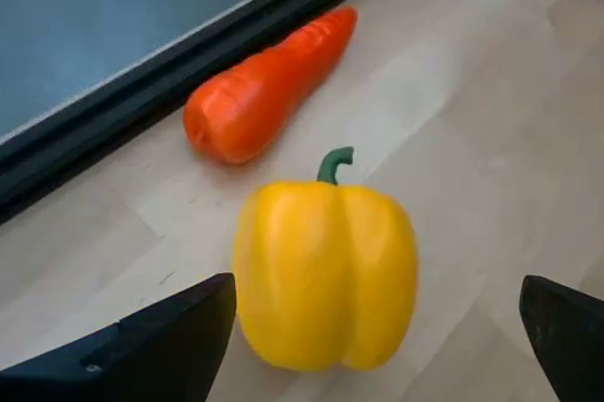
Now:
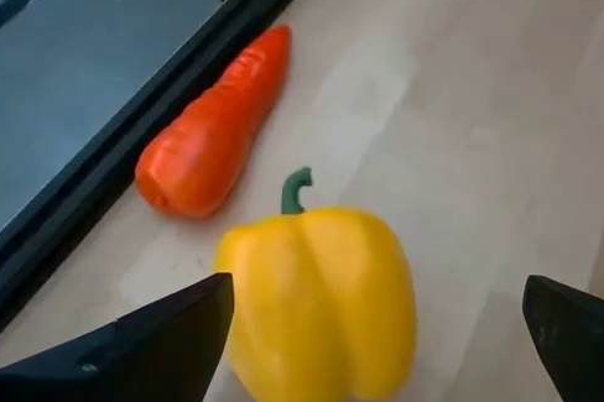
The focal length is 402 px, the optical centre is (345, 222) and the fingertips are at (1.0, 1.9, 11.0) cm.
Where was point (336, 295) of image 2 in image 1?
[357, 266]
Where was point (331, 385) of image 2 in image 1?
[326, 346]
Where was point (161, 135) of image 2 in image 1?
[220, 75]
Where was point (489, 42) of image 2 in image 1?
[530, 82]
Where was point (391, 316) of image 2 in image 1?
[396, 299]
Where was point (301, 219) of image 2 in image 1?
[341, 191]
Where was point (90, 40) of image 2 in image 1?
out of view
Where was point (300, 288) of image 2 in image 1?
[326, 252]
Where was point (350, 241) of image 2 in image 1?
[379, 223]
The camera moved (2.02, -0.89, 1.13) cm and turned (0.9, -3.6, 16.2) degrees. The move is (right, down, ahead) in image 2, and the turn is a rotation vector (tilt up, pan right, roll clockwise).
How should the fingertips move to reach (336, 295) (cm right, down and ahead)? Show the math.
Match in image 1: (357, 266)
Lens distortion: small
Without the rotation = (357, 266) rotated by (-0.9, 3.6, -16.2) degrees = (395, 264)
Parallax in x = 395 − 336 = 59 px
Pixels from centre = 395 − 345 = 50 px
Depth = (focal length × move right − pixels from centre × move ahead) ÷ parallax = (402 × 2.02 − 50 × 1.13) ÷ 59 = (812.04 − 56.5) ÷ 59 = 755.54 ÷ 59 = 12.8 cm
Right of the camera = (x − centre x) × depth ÷ focal length = (336 − 345) × 12.8 ÷ 402 = -0.3 cm
Down from the camera = (y − centre y) × depth ÷ focal length = (295 − 222) × 12.8 ÷ 402 = 2.3 cm
Offset = (right, down, depth) − fingertips = (-0.3, 2.3, 12.8) − (1.0, 1.9, 11.0) = (-1.3, 0.4, 1.8) cm
Between the fingers? no
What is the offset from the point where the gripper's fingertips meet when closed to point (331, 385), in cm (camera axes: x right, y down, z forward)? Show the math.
Match in image 1: (326, 346)
Lens distortion: small
Without the rotation = (326, 346) rotated by (-0.9, 3.6, -16.2) degrees = (387, 350)
Parallax in x = 387 − 331 = 56 px
Pixels from centre = 387 − 345 = 42 px
Depth = (focal length × move right − pixels from centre × move ahead) ÷ parallax = (402 × 2.02 − 42 × 1.13) ÷ 56 = (812.04 − 47.46) ÷ 56 = 764.58 ÷ 56 = 13.7 cm
Right of the camera = (x − centre x) × depth ÷ focal length = (331 − 345) × 13.7 ÷ 402 = -0.5 cm
Down from the camera = (y − centre y) × depth ÷ focal length = (385 − 222) × 13.7 ÷ 402 = 5.6 cm
Offset = (right, down, depth) − fingertips = (-0.5, 5.6, 13.7) − (1.0, 1.9, 11.0) = (-1.5, 3.7, 2.7) cm
Between the fingers? no
